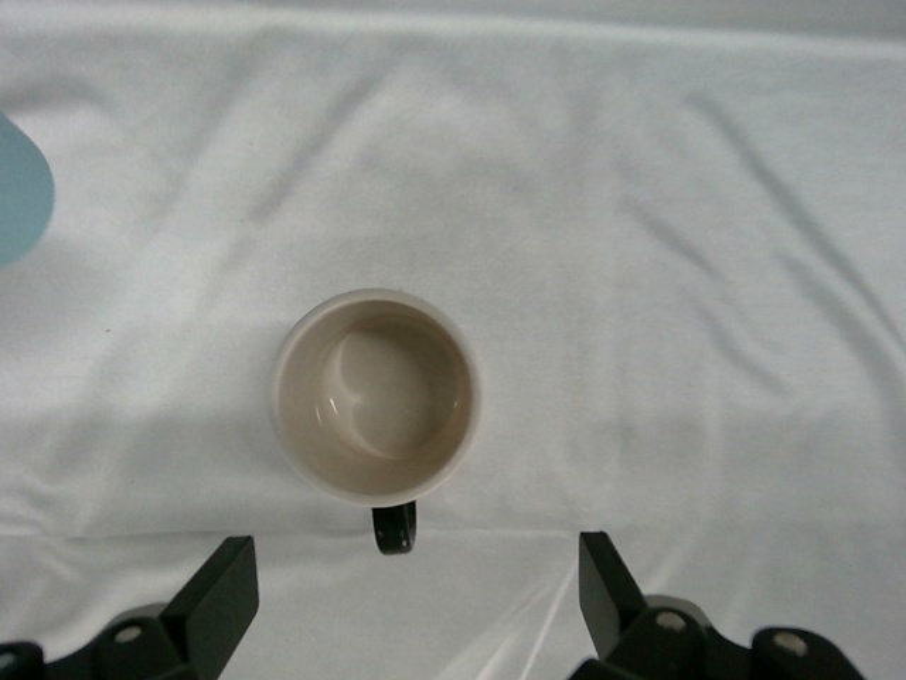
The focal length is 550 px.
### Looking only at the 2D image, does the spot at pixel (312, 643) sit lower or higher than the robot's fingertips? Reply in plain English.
The spot at pixel (312, 643) is lower in the 2D image.

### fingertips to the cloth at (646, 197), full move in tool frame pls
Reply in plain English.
You'd move 12.7 cm right, 12.7 cm up and 18.0 cm forward.

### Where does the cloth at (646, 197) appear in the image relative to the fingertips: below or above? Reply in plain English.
The cloth at (646, 197) appears above the fingertips in the image.

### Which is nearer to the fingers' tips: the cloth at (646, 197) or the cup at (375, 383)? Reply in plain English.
I'd say the cup.

